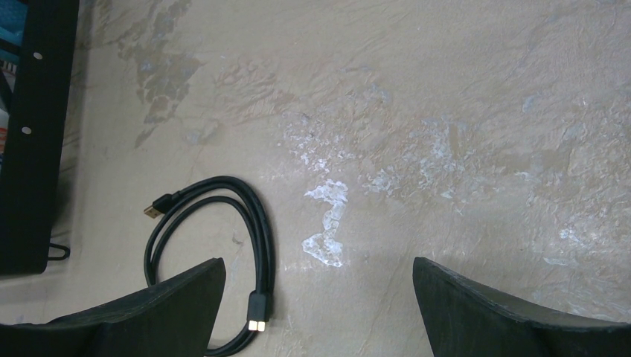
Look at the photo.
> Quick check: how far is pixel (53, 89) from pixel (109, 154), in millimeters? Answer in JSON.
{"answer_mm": 111}
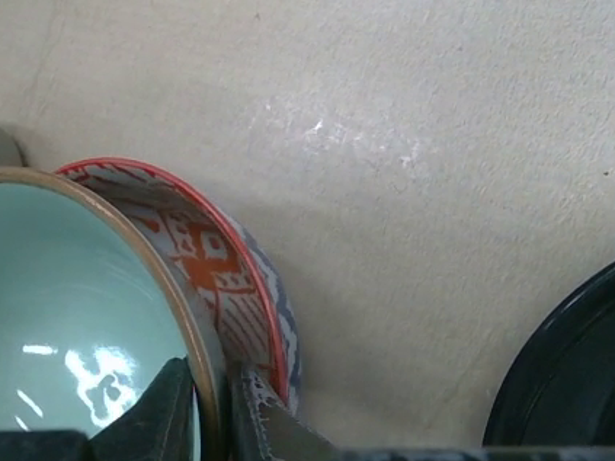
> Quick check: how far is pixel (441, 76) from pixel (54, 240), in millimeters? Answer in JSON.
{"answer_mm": 120}
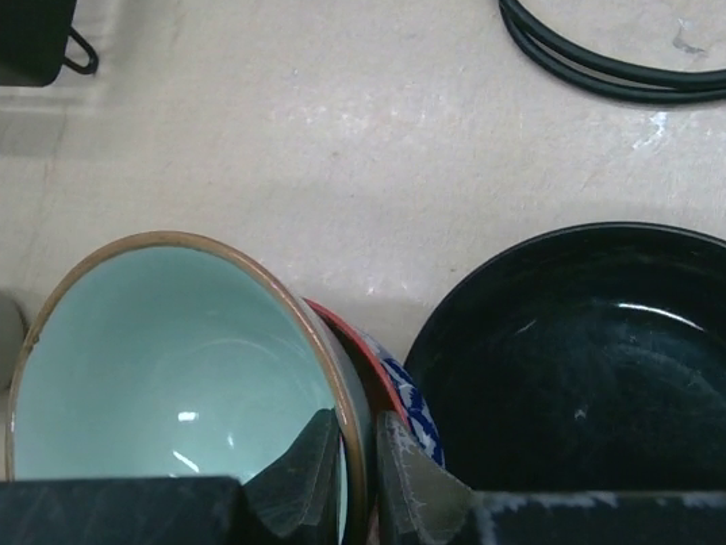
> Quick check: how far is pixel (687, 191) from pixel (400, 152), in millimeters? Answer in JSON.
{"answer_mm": 105}
